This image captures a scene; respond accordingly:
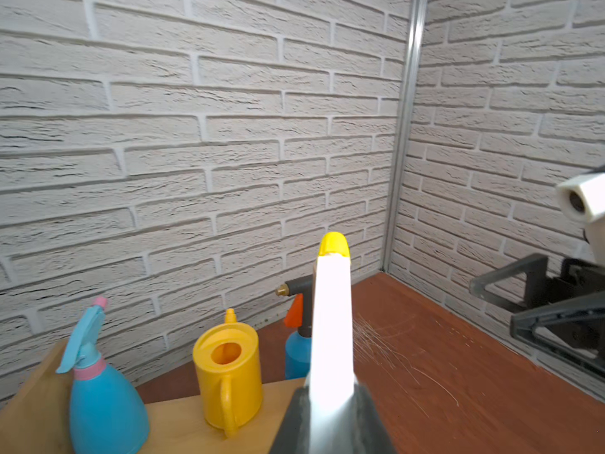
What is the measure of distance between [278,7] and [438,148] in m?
0.512

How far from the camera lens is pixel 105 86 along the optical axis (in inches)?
18.24

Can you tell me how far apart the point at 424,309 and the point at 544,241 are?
0.336 metres

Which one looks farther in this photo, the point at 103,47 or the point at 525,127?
the point at 525,127

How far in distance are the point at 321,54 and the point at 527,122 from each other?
0.479 m

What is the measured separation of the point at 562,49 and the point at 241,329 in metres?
0.776

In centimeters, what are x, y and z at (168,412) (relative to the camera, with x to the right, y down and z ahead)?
(-21.2, 27.9, 46.9)

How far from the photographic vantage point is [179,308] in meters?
0.647

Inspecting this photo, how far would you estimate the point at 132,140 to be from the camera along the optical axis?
1.655ft

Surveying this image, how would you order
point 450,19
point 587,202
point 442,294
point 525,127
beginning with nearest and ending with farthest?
point 587,202
point 525,127
point 450,19
point 442,294

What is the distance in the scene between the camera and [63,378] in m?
0.405

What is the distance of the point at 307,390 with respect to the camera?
85 mm

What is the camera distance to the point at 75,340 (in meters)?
0.365

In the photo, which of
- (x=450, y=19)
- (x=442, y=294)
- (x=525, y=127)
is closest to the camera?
(x=525, y=127)

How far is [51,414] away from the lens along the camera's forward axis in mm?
373

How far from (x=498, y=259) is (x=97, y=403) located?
0.835 metres

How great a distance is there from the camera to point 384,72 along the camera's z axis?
75.4 centimetres

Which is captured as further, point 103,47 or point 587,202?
point 103,47

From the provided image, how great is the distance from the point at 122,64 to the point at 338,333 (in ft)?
1.765

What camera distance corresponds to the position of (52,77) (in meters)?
0.431

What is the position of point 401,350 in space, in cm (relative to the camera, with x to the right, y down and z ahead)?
(24.1, 28.0, 65.1)

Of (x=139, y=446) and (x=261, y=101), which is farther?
(x=261, y=101)

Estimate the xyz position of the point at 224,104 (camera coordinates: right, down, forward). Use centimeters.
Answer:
(-14.5, -21.6, 56.2)
